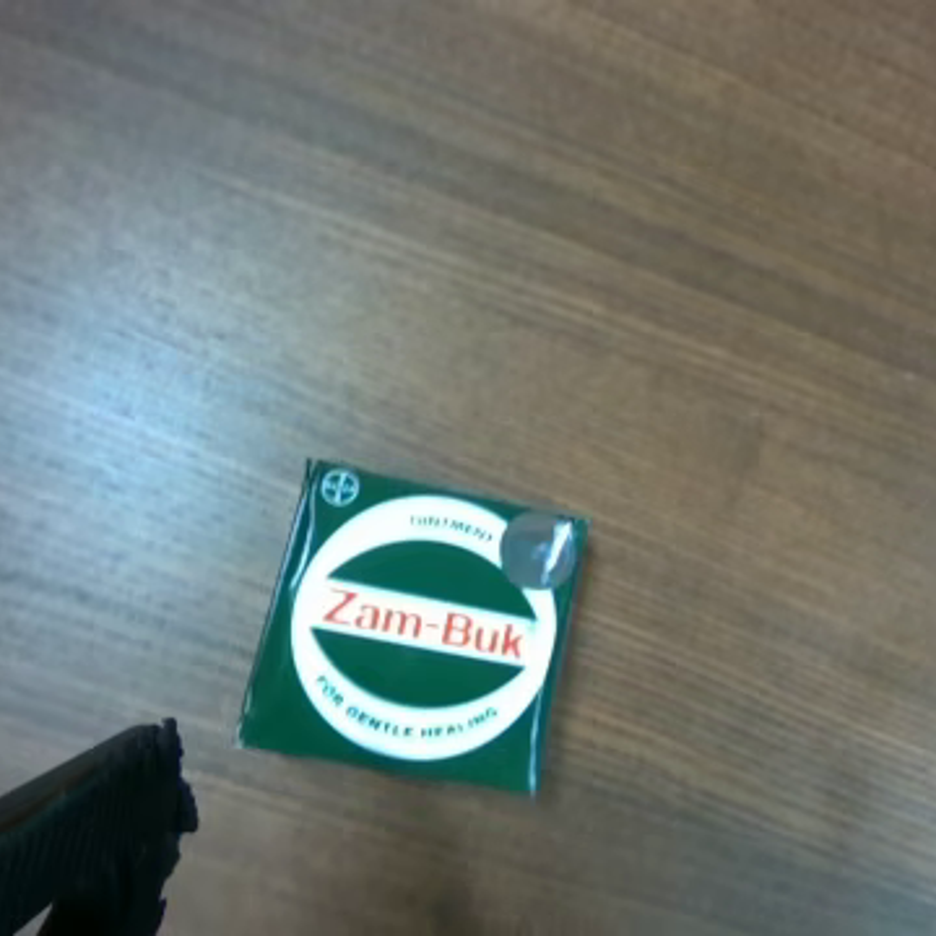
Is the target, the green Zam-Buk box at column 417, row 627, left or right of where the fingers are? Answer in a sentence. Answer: Compared with the jaws, the green Zam-Buk box at column 417, row 627 is off to the left.
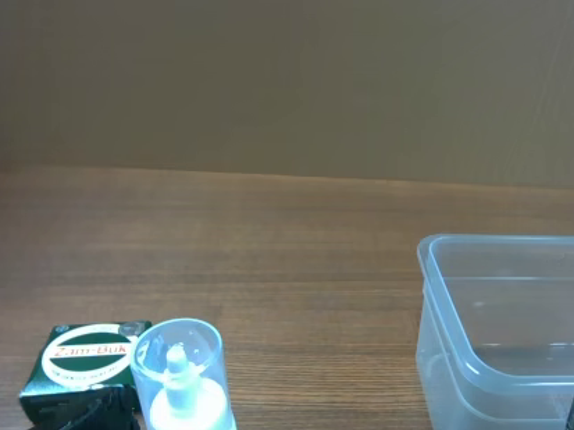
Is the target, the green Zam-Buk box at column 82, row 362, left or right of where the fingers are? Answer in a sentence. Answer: Compared with the jaws, the green Zam-Buk box at column 82, row 362 is off to the left.
